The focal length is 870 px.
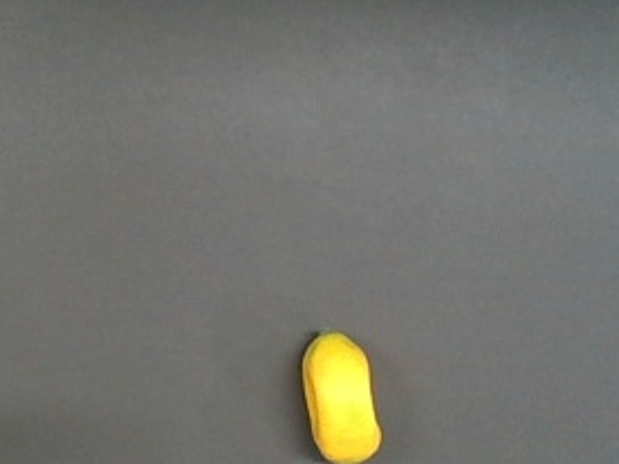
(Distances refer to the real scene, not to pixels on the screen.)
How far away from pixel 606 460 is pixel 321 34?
0.347 m

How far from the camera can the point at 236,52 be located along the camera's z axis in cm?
56.3

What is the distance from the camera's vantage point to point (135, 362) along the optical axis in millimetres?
563

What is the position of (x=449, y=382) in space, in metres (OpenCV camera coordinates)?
(0.093, 0.102, 0.592)

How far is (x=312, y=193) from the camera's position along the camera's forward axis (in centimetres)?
57.3

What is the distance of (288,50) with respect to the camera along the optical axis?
56.7 centimetres

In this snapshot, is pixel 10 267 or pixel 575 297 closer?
pixel 10 267

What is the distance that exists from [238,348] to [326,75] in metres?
0.185

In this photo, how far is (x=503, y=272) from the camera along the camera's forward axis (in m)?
0.593

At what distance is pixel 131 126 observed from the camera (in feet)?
1.824

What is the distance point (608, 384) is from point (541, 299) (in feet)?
0.252

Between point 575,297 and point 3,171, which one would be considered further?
point 575,297

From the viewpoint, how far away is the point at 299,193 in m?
0.572

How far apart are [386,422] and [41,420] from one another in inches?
9.21

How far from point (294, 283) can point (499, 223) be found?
0.456 feet

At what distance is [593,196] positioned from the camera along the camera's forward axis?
599mm

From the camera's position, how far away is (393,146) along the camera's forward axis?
1.901 feet

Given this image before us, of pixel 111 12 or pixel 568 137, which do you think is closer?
pixel 111 12

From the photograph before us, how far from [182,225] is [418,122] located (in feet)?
0.542

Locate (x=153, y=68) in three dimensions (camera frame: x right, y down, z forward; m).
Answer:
(-0.100, -0.104, 0.556)

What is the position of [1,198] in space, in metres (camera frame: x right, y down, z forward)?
(-0.200, -0.023, 0.547)
